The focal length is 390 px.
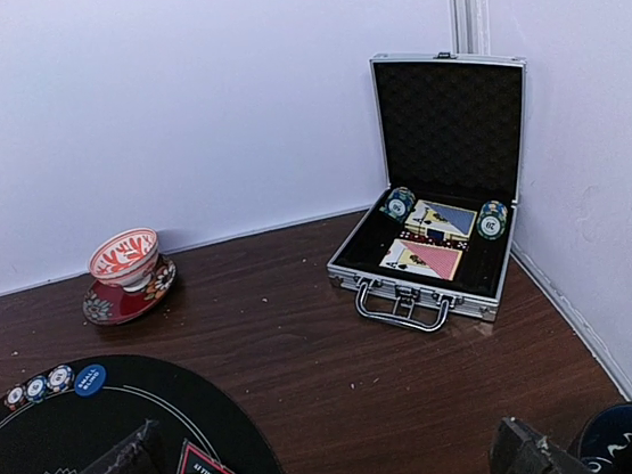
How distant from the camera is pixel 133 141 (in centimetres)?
53.5

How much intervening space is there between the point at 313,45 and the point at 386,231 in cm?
28.6

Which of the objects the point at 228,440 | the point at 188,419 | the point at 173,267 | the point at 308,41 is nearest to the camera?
the point at 228,440

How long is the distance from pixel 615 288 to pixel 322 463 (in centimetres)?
36.4

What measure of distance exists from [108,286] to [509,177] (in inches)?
24.13

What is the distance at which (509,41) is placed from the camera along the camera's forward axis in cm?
42.9

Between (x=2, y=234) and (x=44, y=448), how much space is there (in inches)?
17.65

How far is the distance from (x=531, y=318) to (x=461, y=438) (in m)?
0.168

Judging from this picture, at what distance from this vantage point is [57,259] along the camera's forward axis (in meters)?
0.610

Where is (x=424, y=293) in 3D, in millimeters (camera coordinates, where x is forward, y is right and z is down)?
(410, 118, 62)

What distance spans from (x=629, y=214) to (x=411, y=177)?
0.333 m

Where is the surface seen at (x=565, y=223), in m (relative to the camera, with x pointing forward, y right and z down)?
(0.424, 0.319, -0.018)

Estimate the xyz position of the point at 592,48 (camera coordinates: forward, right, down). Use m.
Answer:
(0.292, 0.281, -0.195)

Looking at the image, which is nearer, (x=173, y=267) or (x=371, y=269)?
(x=371, y=269)

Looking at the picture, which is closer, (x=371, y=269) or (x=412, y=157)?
(x=371, y=269)

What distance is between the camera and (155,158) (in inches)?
21.85

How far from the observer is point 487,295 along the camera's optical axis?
0.376m

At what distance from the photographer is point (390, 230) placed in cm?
52.3

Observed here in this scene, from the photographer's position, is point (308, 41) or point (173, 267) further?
point (173, 267)

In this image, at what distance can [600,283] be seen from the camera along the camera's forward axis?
0.369 meters

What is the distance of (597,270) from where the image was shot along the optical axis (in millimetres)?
373

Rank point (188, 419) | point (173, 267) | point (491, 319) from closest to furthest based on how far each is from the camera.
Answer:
point (188, 419), point (491, 319), point (173, 267)

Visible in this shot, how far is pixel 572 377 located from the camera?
0.993ft
